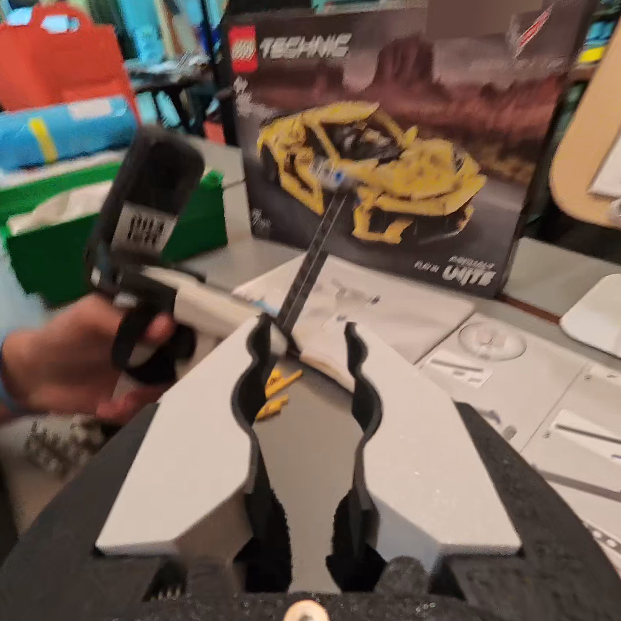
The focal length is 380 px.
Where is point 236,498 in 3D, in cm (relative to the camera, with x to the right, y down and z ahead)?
(-1.4, 3.5, 6.6)

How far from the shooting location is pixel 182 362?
220 mm

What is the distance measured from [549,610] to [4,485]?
0.38m

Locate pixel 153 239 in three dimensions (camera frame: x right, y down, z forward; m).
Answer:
(-0.115, -0.048, 0.290)

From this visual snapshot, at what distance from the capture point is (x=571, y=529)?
6.0cm

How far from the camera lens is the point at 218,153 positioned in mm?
1082

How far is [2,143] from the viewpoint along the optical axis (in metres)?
1.01

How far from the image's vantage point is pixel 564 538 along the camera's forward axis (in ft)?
0.19

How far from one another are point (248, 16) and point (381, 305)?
36.1 cm

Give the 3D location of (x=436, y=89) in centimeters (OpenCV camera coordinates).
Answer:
(12.2, -20.6, 40.1)

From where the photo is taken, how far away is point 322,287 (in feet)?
1.64

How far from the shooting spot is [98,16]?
5435 mm

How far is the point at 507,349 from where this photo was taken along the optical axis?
37.4cm

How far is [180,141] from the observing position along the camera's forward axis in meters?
0.26

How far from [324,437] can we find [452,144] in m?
0.32
